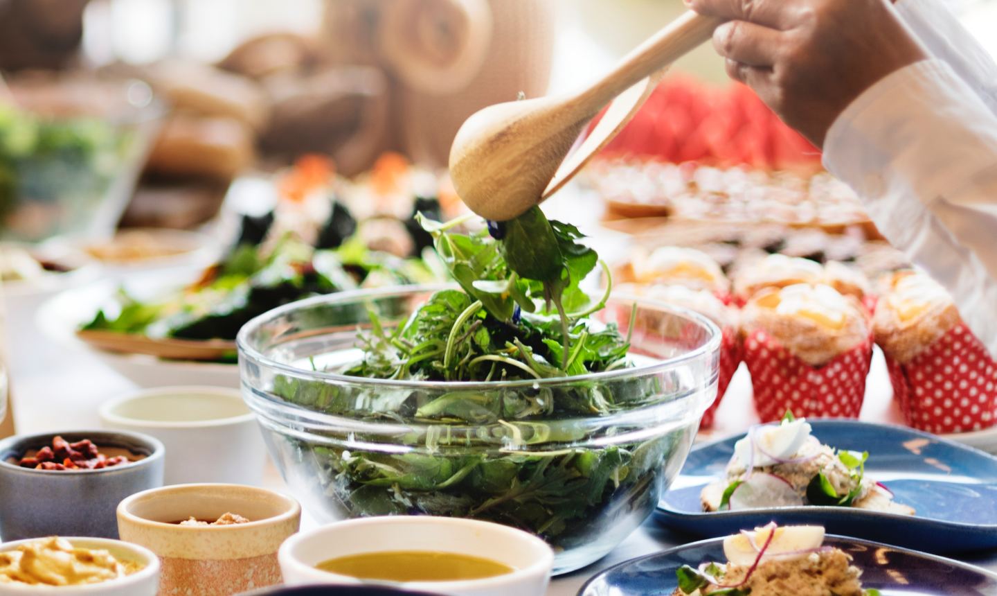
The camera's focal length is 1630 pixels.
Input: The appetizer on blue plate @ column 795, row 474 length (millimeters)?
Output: approximately 116 mm
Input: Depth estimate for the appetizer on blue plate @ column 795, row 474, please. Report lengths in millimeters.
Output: approximately 915 mm
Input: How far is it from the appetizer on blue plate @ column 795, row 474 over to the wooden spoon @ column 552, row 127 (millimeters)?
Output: approximately 247 mm
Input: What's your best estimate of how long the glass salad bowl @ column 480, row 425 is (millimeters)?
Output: approximately 232 mm
